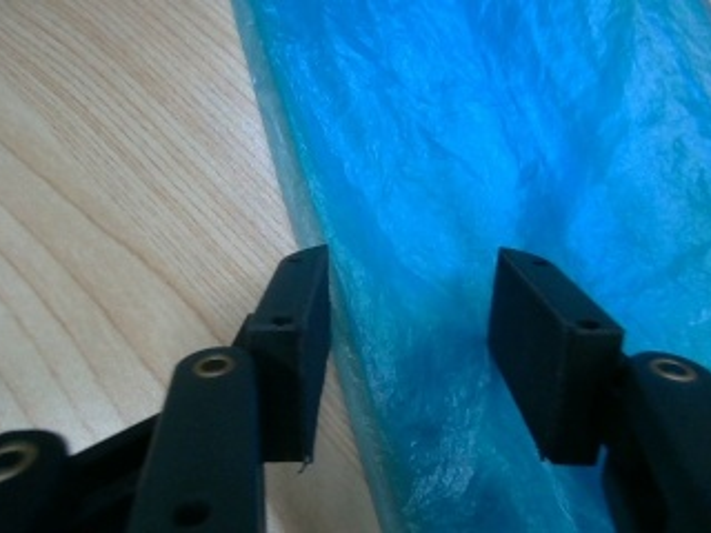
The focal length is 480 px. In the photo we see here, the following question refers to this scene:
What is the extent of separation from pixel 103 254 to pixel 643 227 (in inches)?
5.26

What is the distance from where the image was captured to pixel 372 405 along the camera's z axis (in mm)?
105

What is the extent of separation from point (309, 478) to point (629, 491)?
0.201 feet

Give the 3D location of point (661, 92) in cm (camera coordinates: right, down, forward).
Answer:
(8.5, -4.9, 13.2)

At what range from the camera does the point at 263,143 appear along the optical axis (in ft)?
0.418

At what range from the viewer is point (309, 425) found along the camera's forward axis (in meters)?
0.077

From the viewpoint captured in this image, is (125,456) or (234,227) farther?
(234,227)

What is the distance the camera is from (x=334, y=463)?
0.335 ft

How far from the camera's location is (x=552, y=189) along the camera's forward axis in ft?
0.408

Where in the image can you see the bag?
(561, 134)

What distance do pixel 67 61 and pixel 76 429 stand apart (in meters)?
0.100

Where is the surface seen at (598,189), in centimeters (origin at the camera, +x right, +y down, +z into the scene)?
(6.3, -2.0, 12.4)

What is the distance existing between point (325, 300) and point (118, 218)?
0.063 meters

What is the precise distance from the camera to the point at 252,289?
114 mm

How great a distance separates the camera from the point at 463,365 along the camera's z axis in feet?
0.307

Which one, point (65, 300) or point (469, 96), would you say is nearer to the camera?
point (65, 300)

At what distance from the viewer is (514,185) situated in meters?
0.124
